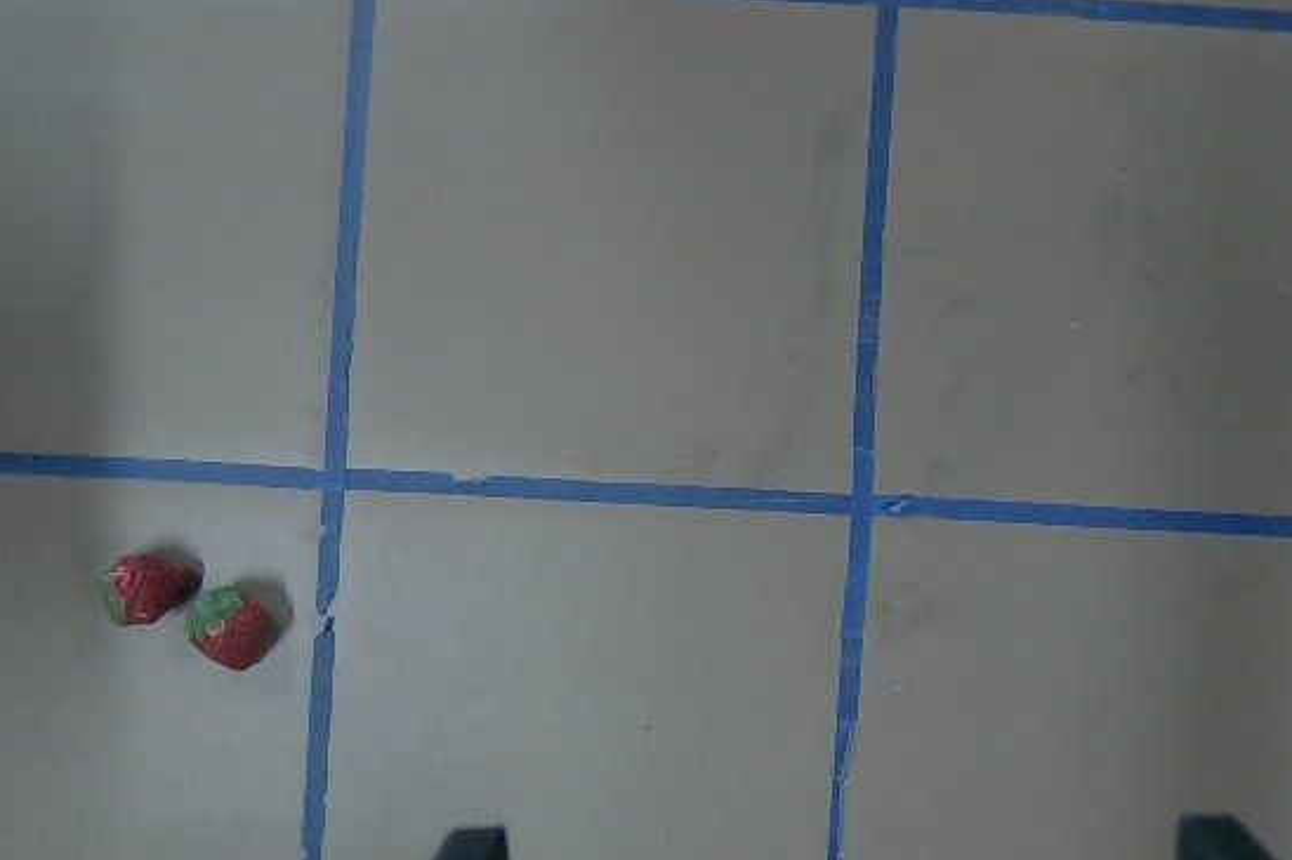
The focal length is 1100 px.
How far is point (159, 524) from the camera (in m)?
0.501
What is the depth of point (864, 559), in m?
0.509
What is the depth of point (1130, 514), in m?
0.512
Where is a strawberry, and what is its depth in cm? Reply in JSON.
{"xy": [144, 590], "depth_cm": 48.1}
